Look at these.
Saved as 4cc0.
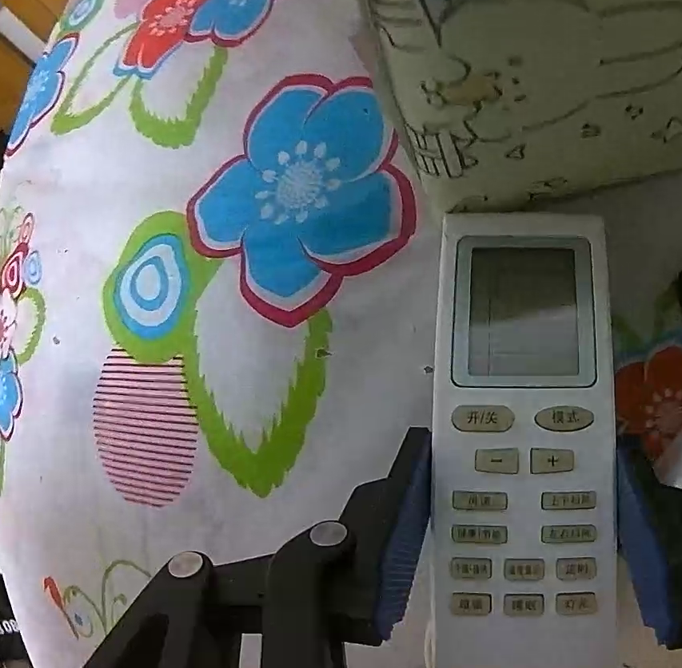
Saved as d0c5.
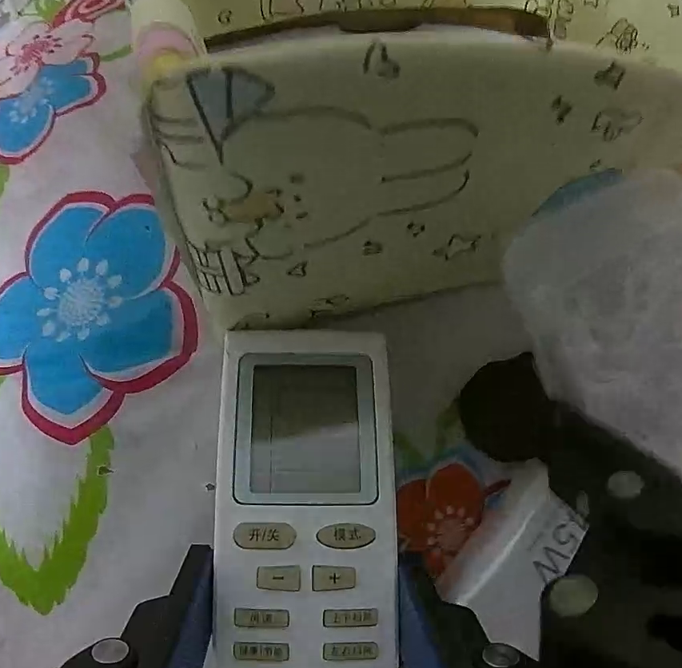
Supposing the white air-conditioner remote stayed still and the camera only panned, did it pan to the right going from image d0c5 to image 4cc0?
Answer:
no
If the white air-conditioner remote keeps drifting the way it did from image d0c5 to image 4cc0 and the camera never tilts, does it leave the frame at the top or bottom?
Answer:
top
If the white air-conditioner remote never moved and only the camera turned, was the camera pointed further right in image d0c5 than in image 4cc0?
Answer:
yes
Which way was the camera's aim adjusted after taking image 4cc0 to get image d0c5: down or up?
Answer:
up
